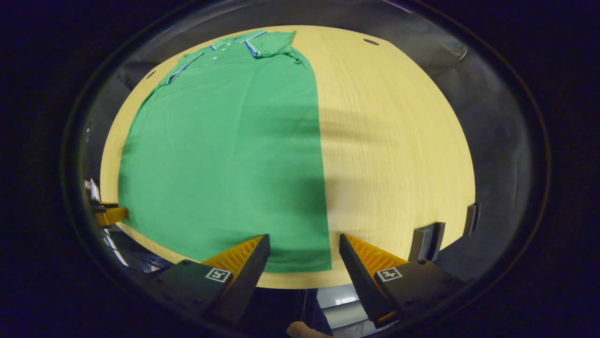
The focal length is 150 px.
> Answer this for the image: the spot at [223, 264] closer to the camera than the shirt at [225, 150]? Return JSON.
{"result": true}
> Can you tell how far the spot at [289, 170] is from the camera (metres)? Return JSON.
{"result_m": 0.150}
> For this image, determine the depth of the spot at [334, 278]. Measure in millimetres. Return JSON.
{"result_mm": 135}
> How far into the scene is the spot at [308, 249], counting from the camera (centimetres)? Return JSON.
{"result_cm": 13.8}
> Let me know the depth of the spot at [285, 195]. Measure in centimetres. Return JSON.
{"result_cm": 14.6}
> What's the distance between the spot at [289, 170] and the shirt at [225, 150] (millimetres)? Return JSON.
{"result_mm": 76}
